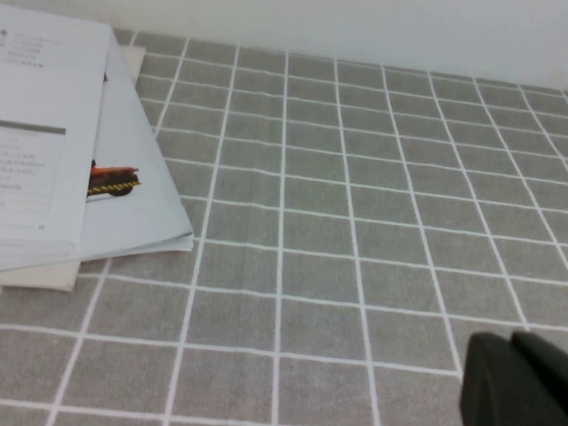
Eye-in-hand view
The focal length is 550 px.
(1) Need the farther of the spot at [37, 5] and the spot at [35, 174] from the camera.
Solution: Between the spot at [35, 174] and the spot at [37, 5], the one that lies farther from the camera is the spot at [37, 5].
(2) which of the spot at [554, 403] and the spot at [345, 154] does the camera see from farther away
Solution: Of the spot at [554, 403] and the spot at [345, 154], the more remote from the camera is the spot at [345, 154].
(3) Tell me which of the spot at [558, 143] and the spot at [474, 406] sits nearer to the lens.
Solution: The spot at [558, 143] and the spot at [474, 406] differ in depth, and the closer of them is the spot at [474, 406].
